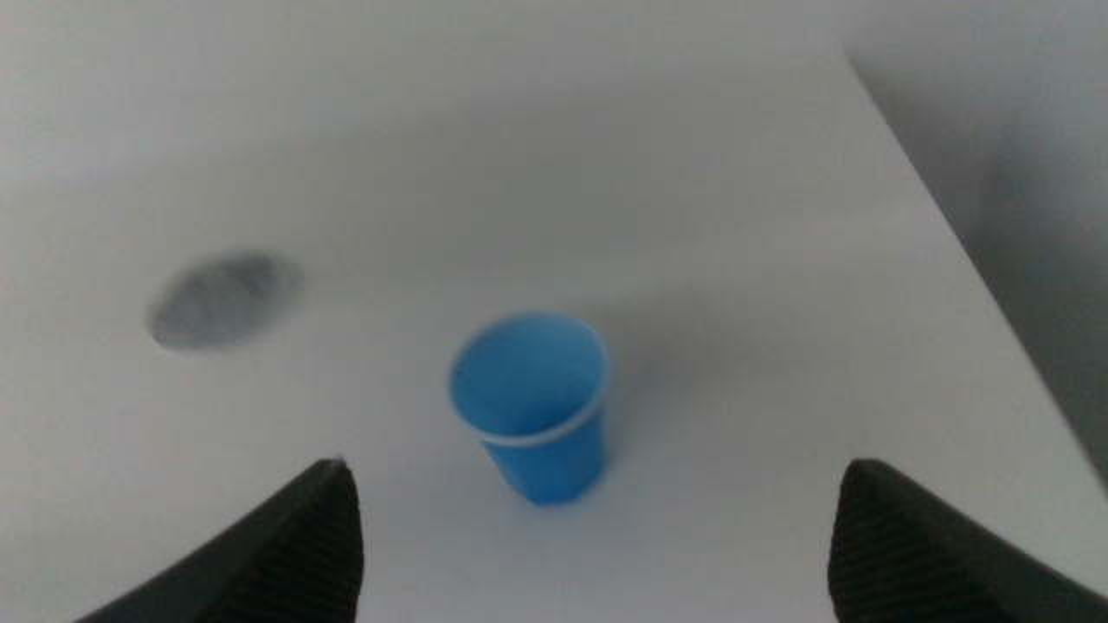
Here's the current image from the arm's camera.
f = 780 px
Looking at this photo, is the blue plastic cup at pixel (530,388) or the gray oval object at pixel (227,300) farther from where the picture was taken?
That would be the gray oval object.
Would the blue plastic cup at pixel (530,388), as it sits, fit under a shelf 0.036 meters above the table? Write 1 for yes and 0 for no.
0
